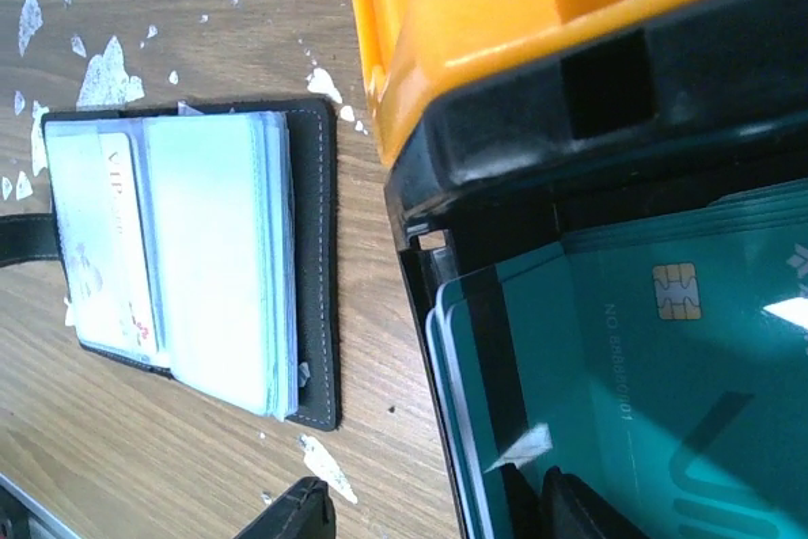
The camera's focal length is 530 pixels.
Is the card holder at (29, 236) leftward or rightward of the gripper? Left.
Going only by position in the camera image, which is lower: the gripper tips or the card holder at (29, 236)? The gripper tips.
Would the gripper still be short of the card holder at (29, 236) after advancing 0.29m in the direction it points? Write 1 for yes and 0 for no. 0
